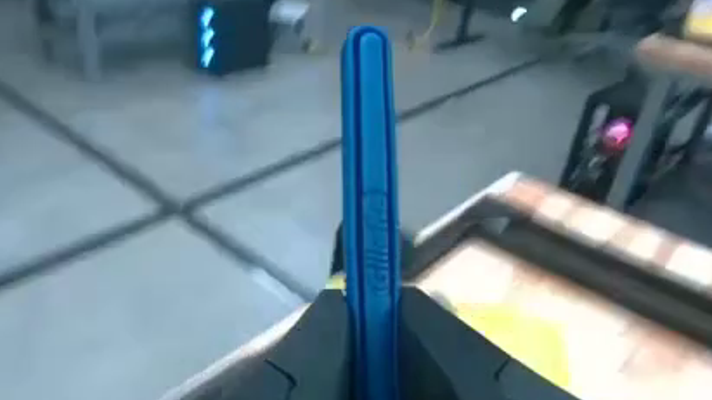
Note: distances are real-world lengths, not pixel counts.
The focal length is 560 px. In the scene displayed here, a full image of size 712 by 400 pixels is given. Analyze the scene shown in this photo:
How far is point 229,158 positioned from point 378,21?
107.94 inches

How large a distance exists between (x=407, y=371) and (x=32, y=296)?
193.2 cm

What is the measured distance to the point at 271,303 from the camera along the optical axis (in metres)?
1.788

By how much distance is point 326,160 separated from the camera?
269.6cm

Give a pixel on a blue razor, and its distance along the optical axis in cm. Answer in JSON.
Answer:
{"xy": [366, 236], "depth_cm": 9.6}

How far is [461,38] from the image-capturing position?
15.022ft

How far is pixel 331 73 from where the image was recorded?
380.4cm

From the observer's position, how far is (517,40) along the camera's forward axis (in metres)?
4.826

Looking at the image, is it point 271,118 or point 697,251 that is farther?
point 271,118

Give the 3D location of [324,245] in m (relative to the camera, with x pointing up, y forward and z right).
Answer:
(-0.168, 2.093, -0.120)

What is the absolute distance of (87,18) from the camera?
10.176 feet

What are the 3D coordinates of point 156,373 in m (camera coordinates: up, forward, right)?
(-0.474, 1.497, -0.547)

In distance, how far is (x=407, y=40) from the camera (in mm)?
4487

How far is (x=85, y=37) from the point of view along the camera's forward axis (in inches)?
124.07

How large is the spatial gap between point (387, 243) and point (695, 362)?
52.3cm

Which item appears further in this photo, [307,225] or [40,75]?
[40,75]

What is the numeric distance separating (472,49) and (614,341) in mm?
4213

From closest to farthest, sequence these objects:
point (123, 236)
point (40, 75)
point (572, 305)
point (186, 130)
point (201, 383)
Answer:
1. point (201, 383)
2. point (572, 305)
3. point (123, 236)
4. point (186, 130)
5. point (40, 75)
